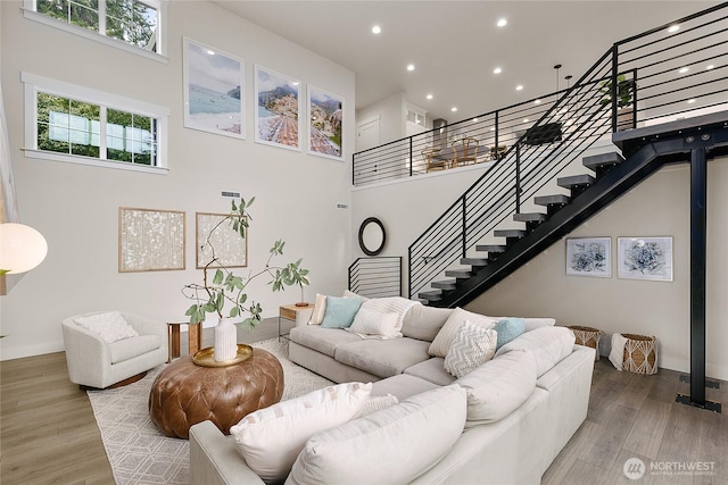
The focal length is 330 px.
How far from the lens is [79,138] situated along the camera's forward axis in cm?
494

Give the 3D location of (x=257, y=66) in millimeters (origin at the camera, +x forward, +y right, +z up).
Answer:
(6652, -2131, 3532)

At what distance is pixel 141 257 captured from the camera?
5266mm

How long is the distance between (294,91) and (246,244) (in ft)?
11.6

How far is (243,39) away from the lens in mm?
6488

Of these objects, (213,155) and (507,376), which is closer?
(507,376)

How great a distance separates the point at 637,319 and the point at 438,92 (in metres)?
7.34

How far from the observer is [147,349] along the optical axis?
3.68 m

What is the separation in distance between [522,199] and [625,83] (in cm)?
196

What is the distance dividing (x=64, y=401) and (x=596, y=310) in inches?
247

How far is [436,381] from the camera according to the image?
8.50ft

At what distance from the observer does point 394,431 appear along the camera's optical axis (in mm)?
1166

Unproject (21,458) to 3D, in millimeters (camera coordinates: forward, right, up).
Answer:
(2340, -2417, -1523)

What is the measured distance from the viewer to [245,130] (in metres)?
6.49

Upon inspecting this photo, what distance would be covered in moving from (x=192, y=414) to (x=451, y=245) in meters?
4.61

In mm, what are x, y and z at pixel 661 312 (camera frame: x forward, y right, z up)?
(4082, 3657, -867)

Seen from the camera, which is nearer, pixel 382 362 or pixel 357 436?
pixel 357 436

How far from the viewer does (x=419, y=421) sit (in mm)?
1239

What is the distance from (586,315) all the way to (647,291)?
78cm

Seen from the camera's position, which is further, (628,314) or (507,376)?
(628,314)

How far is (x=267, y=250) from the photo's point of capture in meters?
6.78

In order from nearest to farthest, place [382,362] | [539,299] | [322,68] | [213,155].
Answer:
1. [382,362]
2. [539,299]
3. [213,155]
4. [322,68]

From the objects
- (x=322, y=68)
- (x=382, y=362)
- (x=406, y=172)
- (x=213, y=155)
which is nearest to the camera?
(x=382, y=362)
